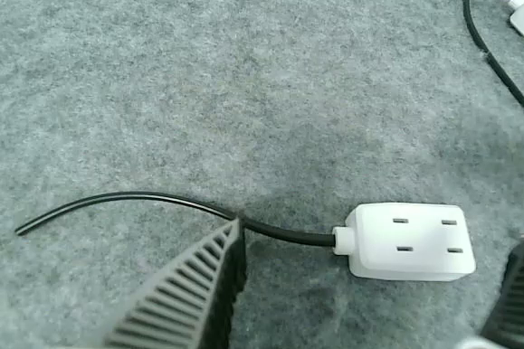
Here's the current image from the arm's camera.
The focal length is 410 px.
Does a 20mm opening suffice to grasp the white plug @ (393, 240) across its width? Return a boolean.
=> False
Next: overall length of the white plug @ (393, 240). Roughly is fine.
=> 56mm.
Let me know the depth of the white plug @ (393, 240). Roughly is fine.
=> 166mm.
